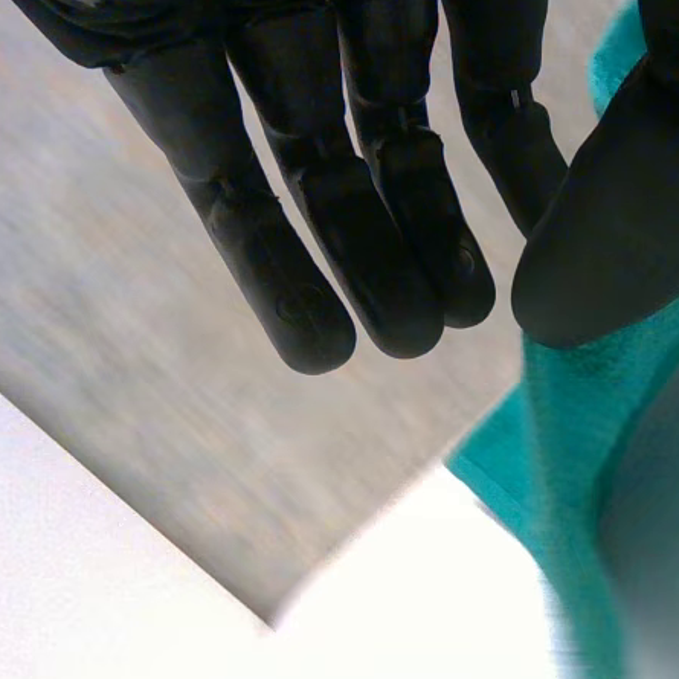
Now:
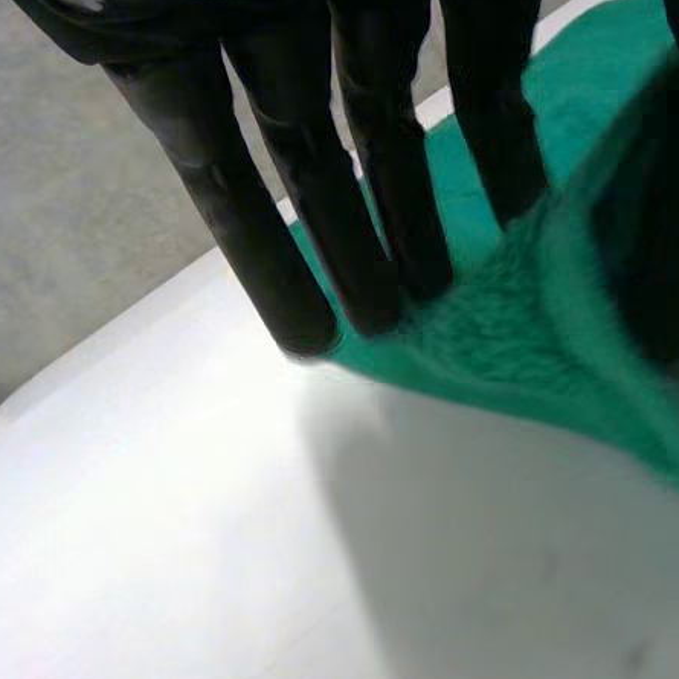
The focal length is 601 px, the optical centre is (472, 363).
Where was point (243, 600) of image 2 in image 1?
out of view
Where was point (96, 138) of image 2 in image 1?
[341, 390]
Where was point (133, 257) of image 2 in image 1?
[369, 482]
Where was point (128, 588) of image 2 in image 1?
out of view
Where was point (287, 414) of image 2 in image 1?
out of view
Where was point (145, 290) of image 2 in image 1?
[379, 509]
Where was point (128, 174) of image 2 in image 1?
[365, 415]
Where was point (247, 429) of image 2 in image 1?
out of view
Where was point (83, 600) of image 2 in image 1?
out of view
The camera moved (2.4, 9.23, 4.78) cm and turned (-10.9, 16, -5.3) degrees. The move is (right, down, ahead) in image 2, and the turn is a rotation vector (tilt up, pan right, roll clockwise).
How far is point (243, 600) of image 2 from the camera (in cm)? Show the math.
In image 1: out of view, so can't triangulate
Depth by eye ≈ 14.8 cm
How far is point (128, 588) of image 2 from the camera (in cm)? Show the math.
In image 1: out of view, so can't triangulate
Depth by eye ≈ 17.9 cm
